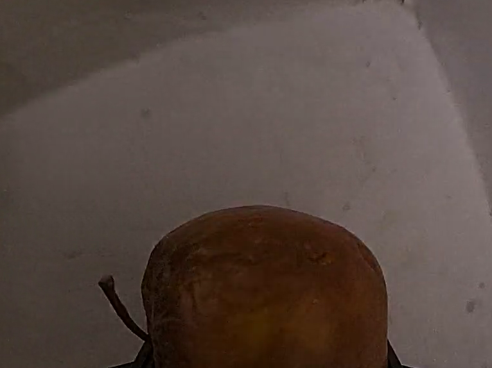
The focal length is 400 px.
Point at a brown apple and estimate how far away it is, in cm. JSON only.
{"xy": [267, 336], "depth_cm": 7.2}
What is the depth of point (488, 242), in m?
0.143
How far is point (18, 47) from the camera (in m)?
0.101
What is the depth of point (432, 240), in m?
0.142
